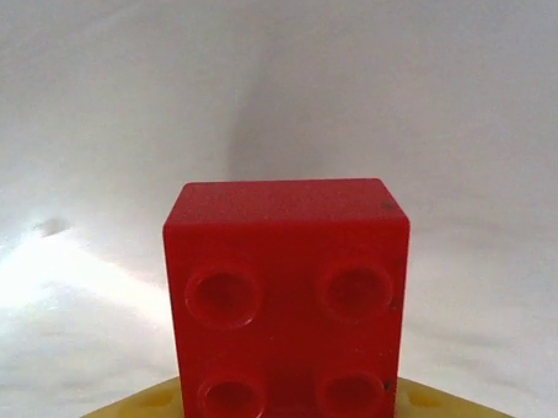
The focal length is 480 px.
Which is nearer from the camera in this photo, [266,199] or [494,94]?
[266,199]

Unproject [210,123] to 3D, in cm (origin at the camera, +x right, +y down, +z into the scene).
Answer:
(-1.7, -2.2, 12.3)

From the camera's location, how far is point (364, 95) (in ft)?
0.412

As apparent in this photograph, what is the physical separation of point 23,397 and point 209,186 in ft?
0.341

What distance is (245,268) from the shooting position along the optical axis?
0.062 meters

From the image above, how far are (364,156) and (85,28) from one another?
7.5 cm

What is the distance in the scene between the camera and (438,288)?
144 millimetres

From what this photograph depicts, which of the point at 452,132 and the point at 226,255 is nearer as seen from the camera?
the point at 226,255

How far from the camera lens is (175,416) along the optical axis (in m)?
0.074

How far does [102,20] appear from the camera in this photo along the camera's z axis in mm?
113

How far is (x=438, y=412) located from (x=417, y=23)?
0.305ft

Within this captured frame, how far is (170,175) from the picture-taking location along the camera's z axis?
12.5cm

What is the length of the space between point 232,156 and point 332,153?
0.026m

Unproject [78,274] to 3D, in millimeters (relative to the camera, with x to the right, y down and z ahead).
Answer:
(-54, 18, 129)

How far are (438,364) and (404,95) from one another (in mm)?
86

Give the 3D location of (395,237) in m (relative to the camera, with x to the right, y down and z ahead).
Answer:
(0.015, 0.004, 0.062)

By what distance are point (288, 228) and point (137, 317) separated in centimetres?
8.9

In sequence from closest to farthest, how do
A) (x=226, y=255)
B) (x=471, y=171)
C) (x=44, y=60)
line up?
1. (x=226, y=255)
2. (x=44, y=60)
3. (x=471, y=171)

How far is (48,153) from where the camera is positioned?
0.394 feet

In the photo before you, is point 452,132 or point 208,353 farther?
point 452,132

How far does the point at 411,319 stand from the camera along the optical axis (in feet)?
0.480

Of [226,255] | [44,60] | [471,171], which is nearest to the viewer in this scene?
[226,255]

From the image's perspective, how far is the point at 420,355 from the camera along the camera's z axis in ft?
0.494
